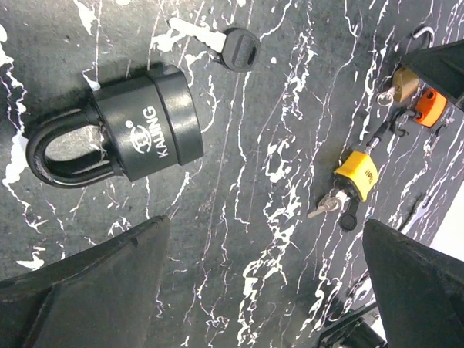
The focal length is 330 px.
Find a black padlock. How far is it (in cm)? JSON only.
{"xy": [142, 111], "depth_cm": 17.4}
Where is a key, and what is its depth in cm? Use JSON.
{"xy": [236, 44], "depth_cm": 21.1}
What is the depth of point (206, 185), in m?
0.258
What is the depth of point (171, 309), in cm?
30.0
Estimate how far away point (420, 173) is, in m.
0.512
